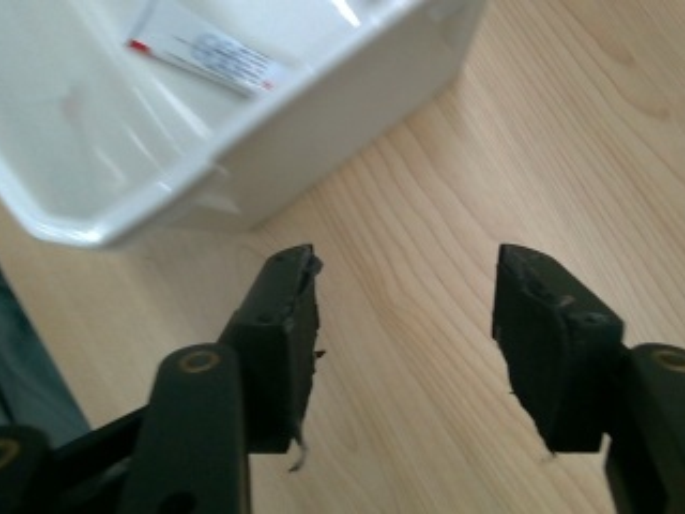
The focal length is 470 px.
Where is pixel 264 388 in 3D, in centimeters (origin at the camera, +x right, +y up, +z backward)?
(-1.2, -2.1, -7.6)

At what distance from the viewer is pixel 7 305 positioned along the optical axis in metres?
0.37

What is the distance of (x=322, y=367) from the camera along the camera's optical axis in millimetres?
249

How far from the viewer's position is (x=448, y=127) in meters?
0.24

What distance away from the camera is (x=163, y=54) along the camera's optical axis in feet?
0.84

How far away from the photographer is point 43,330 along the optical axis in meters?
0.27

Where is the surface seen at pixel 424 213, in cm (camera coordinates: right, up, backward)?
(4.3, 2.3, -24.2)

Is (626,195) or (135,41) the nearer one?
(626,195)

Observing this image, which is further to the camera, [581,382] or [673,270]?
[673,270]

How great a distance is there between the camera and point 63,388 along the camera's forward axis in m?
0.34

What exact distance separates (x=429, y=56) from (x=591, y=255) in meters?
0.13

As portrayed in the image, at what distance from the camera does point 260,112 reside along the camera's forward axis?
0.14m

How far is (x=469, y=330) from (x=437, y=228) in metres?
0.06

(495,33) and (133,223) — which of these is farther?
(495,33)

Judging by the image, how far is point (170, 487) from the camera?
0.05 meters

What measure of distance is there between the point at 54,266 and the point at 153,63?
0.415ft

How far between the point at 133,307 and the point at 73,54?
0.466 feet

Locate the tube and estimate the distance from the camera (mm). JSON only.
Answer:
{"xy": [204, 50], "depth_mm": 254}
